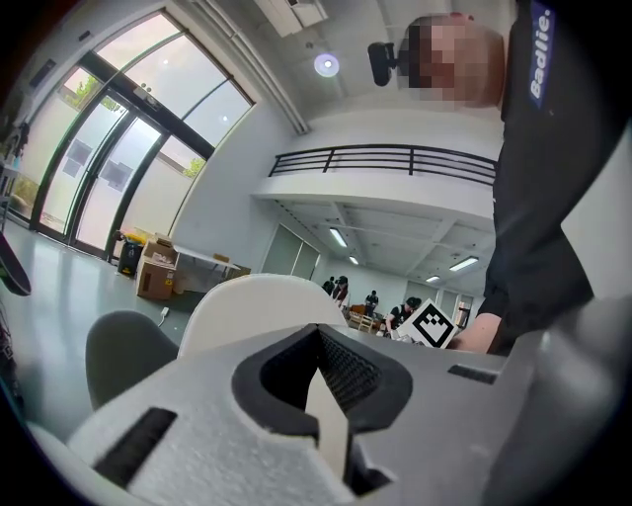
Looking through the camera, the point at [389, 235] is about 324.1 centimetres away.
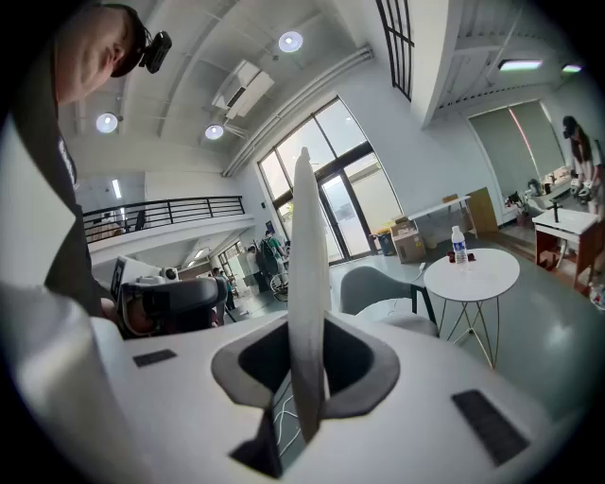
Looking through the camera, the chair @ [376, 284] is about 81.3 centimetres away.
